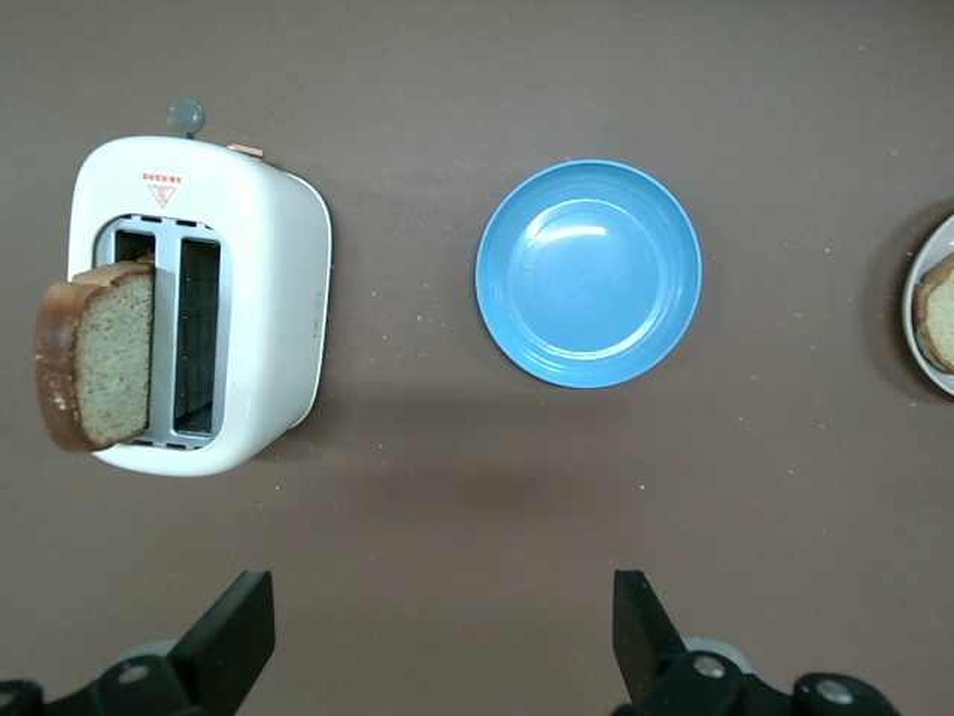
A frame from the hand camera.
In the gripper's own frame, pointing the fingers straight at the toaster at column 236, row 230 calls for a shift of 0.144 meters to the left and 0.129 meters up.
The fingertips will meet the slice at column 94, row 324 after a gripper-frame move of 0.202 meters to the left, 0.071 meters up and 0.156 meters forward.
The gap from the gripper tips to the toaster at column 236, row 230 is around 0.284 meters.
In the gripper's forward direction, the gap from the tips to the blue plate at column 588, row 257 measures 0.369 meters.
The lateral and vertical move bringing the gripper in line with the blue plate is 0.105 meters to the right and 0.127 meters up.
